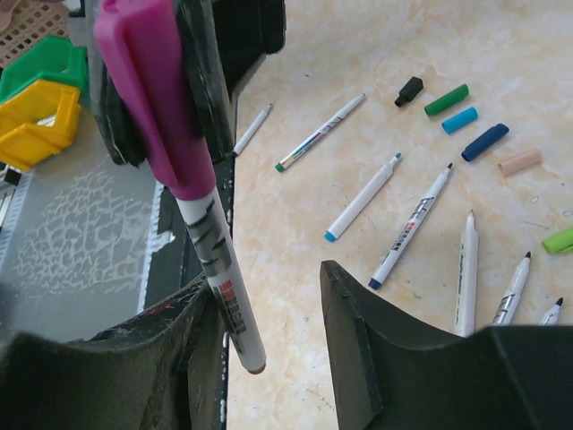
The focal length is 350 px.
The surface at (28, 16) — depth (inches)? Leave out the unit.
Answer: 27.1
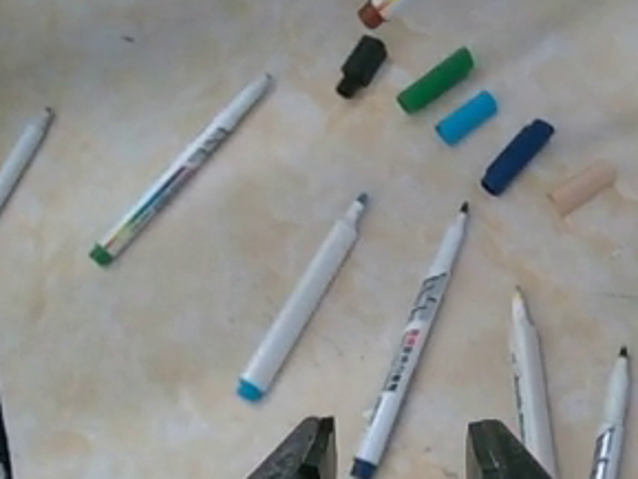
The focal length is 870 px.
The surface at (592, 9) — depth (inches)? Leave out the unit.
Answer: 17.2
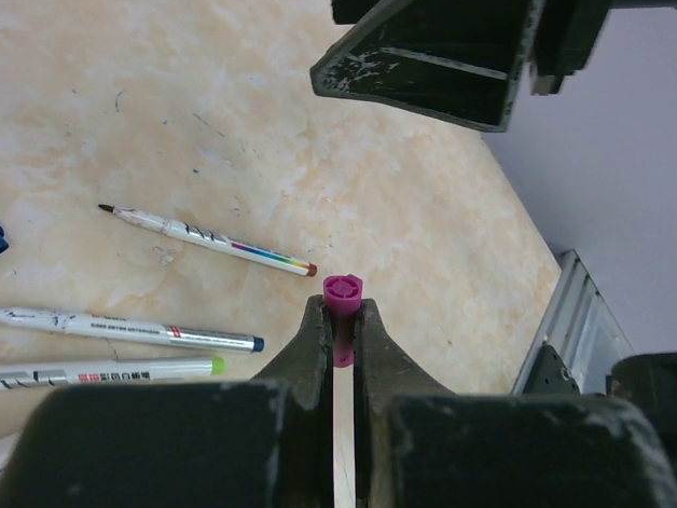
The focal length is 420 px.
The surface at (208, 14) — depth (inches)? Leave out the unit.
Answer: 12.6
